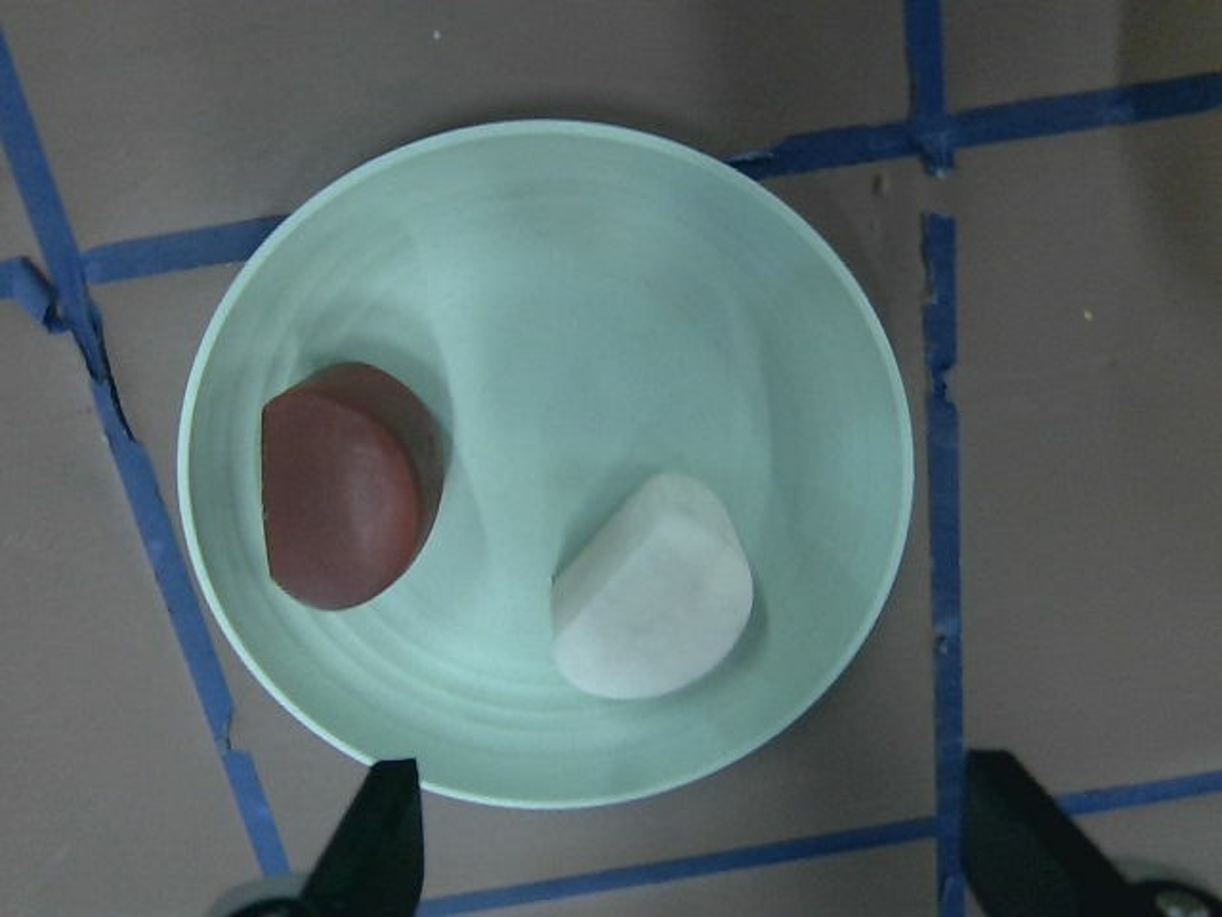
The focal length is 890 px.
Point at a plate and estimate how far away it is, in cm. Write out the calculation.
Position in the image: (608, 314)
Opposite edges: (180, 464), (911, 464)
Apparent size = 911 - 180 = 731 px
Real size ~ 19.3 cm
Distance from the camera = focal length * real size / apparent size = 890 * 19.3 / 731 = 23.5 cm
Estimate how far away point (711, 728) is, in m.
0.277
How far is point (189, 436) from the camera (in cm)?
22.6
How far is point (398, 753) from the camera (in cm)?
26.8
